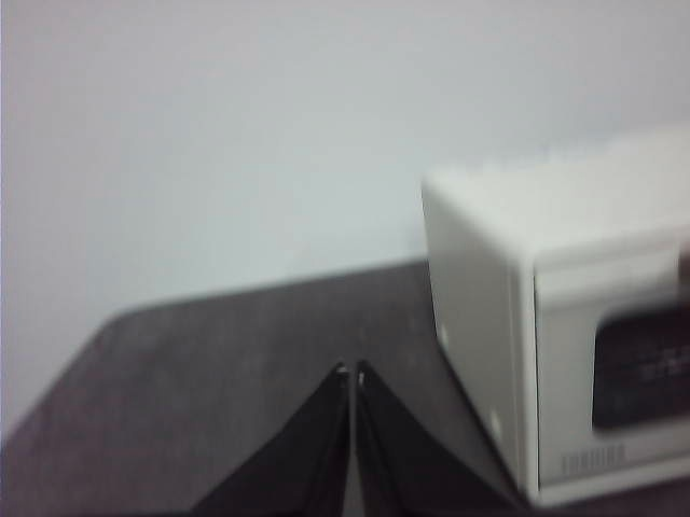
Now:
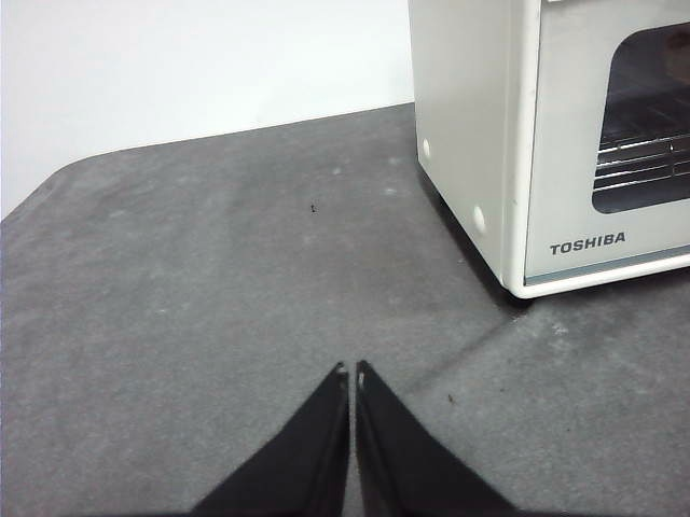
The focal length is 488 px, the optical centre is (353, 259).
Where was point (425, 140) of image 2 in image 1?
[443, 326]
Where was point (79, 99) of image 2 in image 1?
[131, 261]
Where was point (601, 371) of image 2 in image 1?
out of view
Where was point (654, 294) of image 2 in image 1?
[658, 490]
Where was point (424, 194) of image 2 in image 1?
[442, 366]
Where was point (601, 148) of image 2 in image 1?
[593, 383]
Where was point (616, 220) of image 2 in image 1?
[615, 437]
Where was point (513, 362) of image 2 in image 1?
out of view
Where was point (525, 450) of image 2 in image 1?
out of view
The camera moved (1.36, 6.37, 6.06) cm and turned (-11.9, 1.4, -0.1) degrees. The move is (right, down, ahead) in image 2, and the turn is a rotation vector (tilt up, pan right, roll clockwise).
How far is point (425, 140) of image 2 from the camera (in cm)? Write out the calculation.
Same point in image 1: (443, 326)
Lens distortion: small
Corrected for the turn = (443, 326) rotated by (11.9, -1.4, 0.1) degrees = (430, 224)
Parallax in y = 224 − 140 = 84 px
Pixels from centre = 224 − 259 = -35 px
Depth = (focal length × move down − pixels from centre × move ahead) / parallax = (488 × 6.37 − (-35) × 6.06) / 84 = (3108.56 − (-212.1)) / 84 = 3320.66 / 84 = 39.5 cm
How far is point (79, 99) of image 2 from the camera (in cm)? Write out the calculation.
Same point in image 1: (131, 261)
Lens distortion: small
Corrected for the turn = (131, 261) rotated by (11.9, -1.4, 0.1) degrees = (112, 157)
Parallax in y = 157 − 99 = 58 px
Pixels from centre = 157 − 259 = -102 px
Depth = (focal length × move down − pixels from centre × move ahead) / parallax = (488 × 6.37 − (-102) × 6.06) / 58 = (3108.56 − (-618.12)) / 58 = 3726.68 / 58 = 64.3 cm
